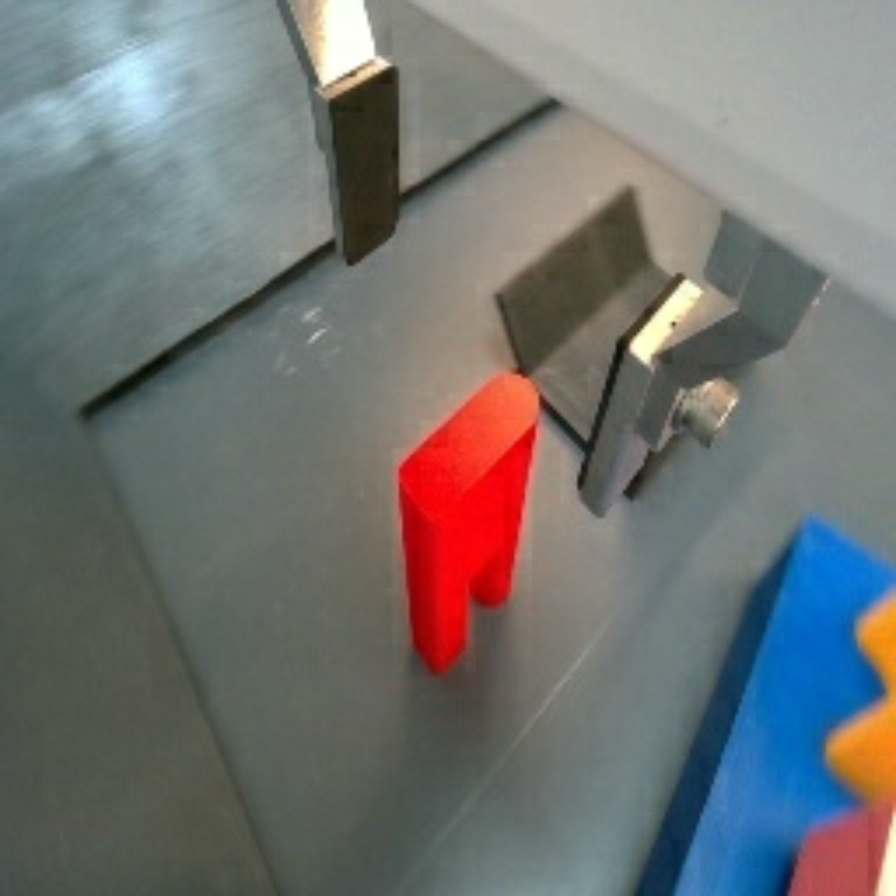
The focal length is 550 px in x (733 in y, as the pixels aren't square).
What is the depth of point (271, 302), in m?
0.352
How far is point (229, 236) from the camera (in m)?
0.335
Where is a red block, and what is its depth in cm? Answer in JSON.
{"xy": [463, 491], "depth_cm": 16.7}
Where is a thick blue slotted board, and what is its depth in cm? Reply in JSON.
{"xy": [754, 782], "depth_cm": 17.6}
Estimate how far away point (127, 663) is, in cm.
22.8
